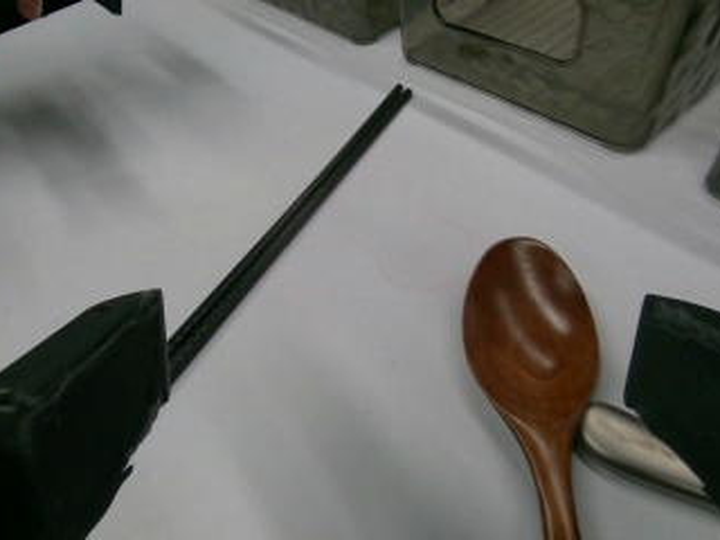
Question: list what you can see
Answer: chopsticks, wooden spoon, metal handle, translucent containers, gripper jaws

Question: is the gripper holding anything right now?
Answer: no, nothing between the jaws

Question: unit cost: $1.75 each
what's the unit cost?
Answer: The unit cost is $1.75 each.

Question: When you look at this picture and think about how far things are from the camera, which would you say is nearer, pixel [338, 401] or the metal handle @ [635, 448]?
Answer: metal handle @ [635, 448]

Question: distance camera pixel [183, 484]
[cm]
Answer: 15.7

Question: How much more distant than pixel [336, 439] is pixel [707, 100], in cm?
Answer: 7.2

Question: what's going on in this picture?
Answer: A wrist camera view of open dark gripper jaws over a white surface, with dark chopsticks, a brown wooden spoon lying over a metal handle, and translucent containers at the back.

